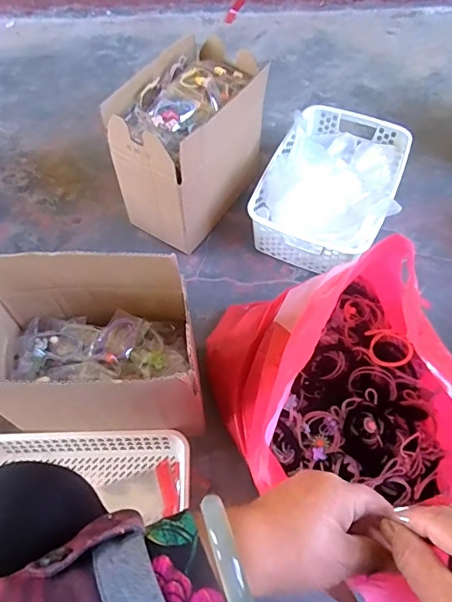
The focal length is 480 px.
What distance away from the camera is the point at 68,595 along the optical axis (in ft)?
0.866

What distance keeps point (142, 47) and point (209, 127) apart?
0.644 metres

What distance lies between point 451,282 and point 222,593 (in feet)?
2.095

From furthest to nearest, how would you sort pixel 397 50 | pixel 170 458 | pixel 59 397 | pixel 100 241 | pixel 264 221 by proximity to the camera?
1. pixel 397 50
2. pixel 100 241
3. pixel 264 221
4. pixel 170 458
5. pixel 59 397

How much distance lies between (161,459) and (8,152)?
0.678 metres

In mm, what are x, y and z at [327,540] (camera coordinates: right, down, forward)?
(59, 139, 276)

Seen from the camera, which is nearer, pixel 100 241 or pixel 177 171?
pixel 177 171

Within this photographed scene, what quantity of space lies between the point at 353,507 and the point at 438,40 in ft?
3.893

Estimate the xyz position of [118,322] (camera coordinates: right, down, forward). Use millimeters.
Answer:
(-134, 27, 598)

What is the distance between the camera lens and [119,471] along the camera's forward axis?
0.614 m

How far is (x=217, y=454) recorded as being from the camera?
630 mm

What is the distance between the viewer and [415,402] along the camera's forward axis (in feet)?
1.691

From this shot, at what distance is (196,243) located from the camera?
0.785 m

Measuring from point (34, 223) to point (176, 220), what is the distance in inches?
11.20

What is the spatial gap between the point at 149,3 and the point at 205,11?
139 millimetres

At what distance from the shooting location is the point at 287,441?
1.841 feet

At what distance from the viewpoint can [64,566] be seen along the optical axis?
0.889ft

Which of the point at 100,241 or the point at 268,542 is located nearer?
the point at 268,542

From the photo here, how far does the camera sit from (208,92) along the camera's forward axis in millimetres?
680

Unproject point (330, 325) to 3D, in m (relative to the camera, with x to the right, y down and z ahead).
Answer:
(0.127, 0.030, 0.584)

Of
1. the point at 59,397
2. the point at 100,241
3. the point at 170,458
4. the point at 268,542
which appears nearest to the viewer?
the point at 268,542

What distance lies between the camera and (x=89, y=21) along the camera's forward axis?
3.901 ft

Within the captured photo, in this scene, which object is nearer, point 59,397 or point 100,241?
point 59,397
